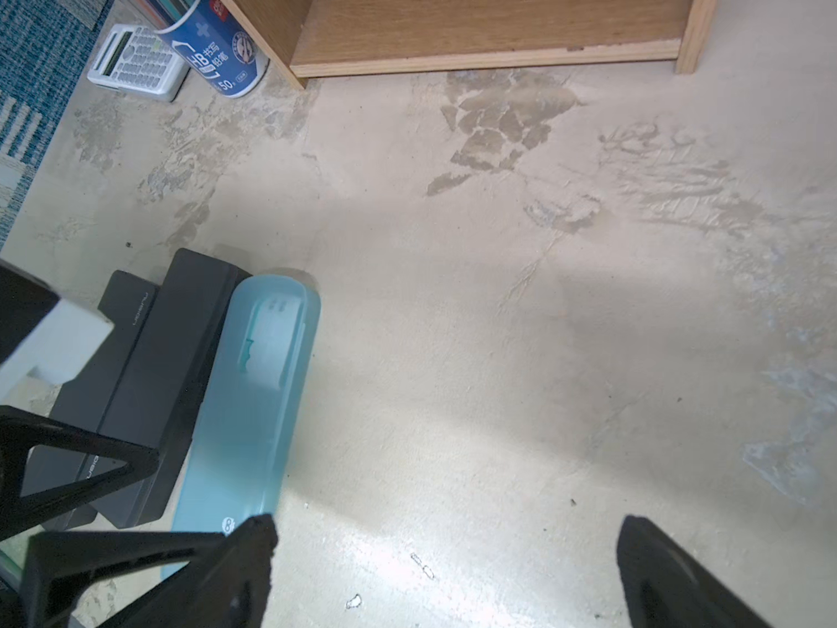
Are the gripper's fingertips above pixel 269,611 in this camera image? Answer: yes
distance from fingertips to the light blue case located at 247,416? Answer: 0.219 metres
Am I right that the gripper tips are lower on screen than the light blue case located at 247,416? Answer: yes
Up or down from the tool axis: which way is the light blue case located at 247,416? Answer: down
